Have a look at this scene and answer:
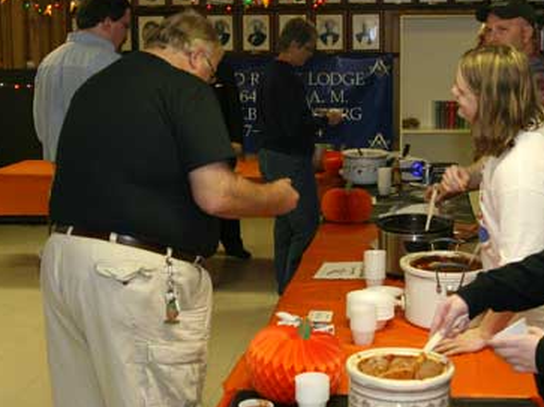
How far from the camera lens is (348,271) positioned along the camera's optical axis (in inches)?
131

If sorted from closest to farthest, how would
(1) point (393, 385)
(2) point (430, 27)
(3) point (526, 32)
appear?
(1) point (393, 385) < (3) point (526, 32) < (2) point (430, 27)

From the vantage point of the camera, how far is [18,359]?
5116 millimetres

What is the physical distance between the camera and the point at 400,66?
8843 millimetres

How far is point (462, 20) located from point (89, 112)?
6.73 meters

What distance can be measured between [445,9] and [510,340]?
7.35 m

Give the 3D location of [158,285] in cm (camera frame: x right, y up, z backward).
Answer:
(-32, -23, -256)

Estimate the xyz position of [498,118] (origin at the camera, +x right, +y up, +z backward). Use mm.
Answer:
(600, 224, -2297)

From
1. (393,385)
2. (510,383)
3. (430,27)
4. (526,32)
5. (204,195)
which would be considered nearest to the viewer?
(393,385)

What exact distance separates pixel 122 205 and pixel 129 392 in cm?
53

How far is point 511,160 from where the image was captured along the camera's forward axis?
2239 millimetres

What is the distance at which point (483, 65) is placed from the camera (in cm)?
236

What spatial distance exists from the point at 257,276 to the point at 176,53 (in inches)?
161

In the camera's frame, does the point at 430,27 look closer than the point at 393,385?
No

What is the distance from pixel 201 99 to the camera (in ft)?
8.49

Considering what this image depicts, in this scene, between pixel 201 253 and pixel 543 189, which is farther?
pixel 201 253

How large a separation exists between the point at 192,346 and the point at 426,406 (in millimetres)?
1183

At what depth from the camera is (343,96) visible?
8.85 meters

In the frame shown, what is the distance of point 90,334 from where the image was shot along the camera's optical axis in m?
2.59

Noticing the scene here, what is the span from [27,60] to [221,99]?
148 inches

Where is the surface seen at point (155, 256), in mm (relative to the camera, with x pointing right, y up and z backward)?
(-334, -151, -2568)

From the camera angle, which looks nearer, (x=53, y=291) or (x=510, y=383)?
(x=510, y=383)

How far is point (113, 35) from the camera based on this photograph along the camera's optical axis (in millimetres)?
4203
